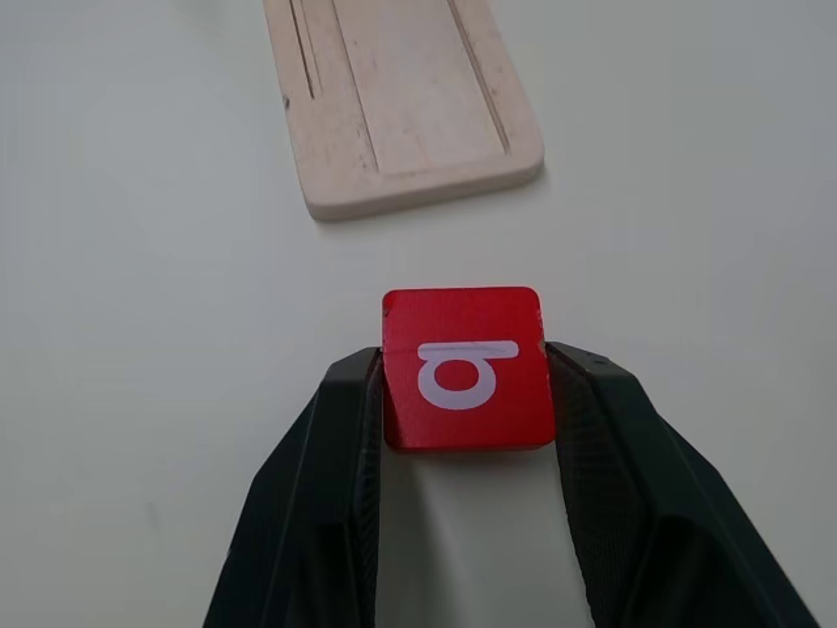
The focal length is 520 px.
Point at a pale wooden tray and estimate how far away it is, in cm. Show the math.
Position in the image: (408, 110)
Opposite edges: (287, 113), (513, 68)
Apparent size = √((513 - 287)² + (113 - 68)²) = 230 px
Actual size ≈ 6.3 cm
Distance = focal length · actual size / apparent size = 520 · 6.3 / 230 = 14.2 cm
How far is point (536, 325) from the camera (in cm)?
9.7
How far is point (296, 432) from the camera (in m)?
0.07
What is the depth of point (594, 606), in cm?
7.5
